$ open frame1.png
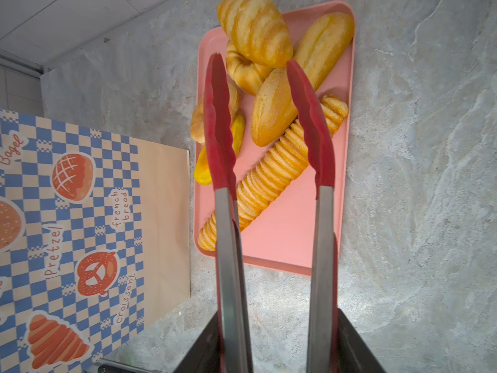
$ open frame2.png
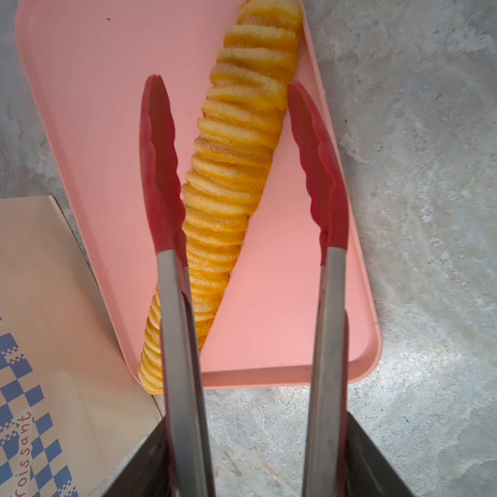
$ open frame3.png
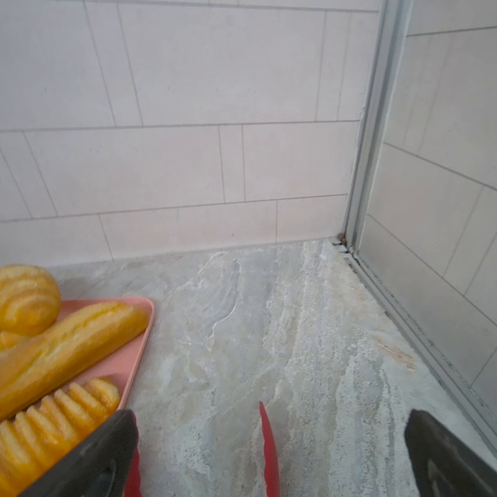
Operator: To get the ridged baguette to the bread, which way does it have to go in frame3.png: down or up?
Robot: Up.
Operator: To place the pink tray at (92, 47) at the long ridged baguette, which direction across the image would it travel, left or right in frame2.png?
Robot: Right.
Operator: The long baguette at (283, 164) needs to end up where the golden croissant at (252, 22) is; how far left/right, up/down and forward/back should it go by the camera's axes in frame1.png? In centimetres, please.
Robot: Left by 3.9 cm, then up by 15.1 cm, then back by 5.9 cm.
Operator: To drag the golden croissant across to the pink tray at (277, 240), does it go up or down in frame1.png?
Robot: Down.
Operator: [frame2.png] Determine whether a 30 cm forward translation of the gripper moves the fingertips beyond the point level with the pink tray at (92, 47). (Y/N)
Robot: Y.
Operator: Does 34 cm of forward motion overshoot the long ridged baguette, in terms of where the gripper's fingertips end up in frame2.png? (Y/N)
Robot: Y.
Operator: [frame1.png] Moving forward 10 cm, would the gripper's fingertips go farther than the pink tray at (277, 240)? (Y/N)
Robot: N.
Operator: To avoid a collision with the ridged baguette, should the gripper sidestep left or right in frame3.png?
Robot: Right.
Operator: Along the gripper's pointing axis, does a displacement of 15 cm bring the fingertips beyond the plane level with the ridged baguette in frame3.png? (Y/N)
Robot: Y.
